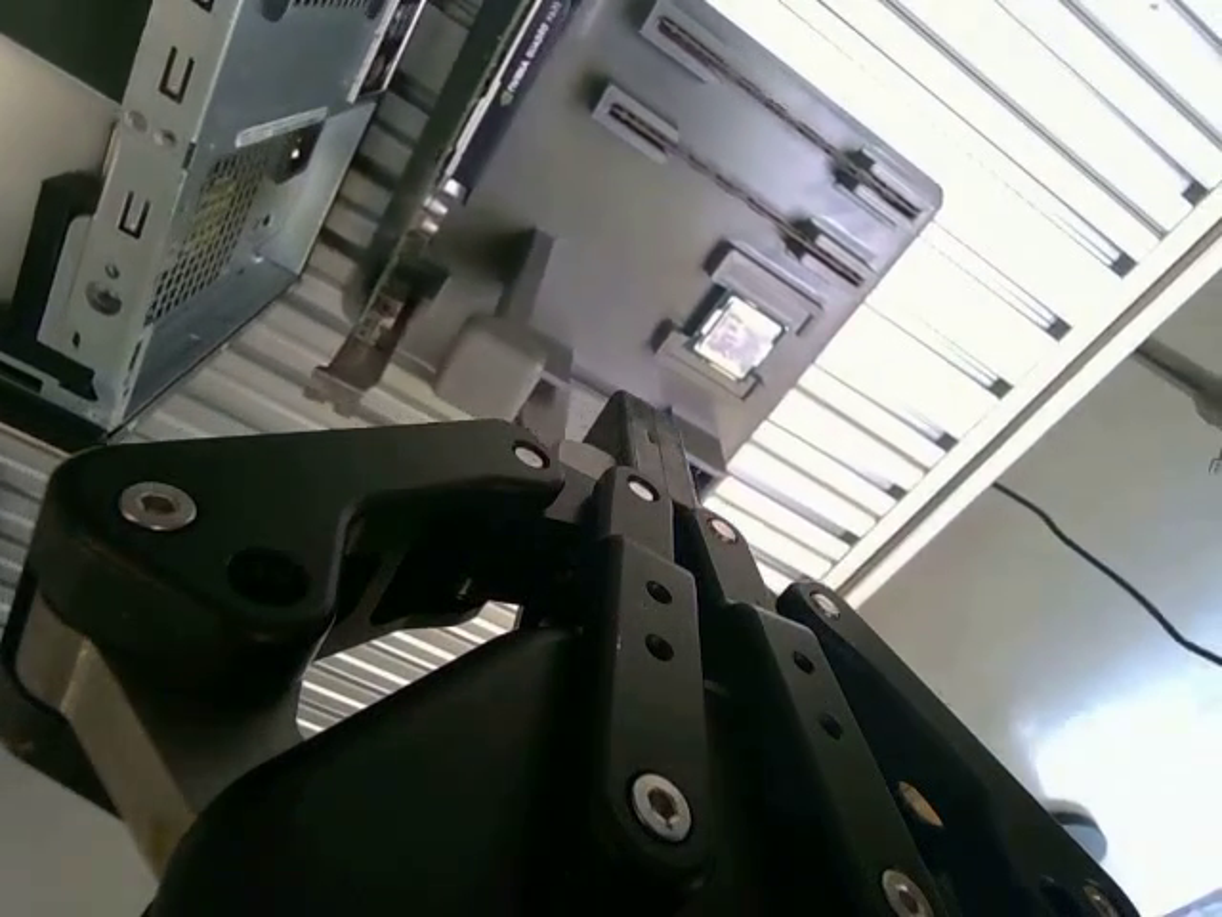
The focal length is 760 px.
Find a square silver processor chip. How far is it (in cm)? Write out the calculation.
Position in the image: (739, 335)
Opposite edges: (716, 367), (757, 309)
Size in pixels = √((757 − 716)² + (367 − 309)²) = 71 px
Real size ≈ 3.4 cm
Distance from the camera = focal length × real size / size in pixels = 760 × 3.4 / 71 = 36.4 cm
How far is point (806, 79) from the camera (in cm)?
31.9
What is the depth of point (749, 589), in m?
0.111
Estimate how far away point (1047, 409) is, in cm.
40.1
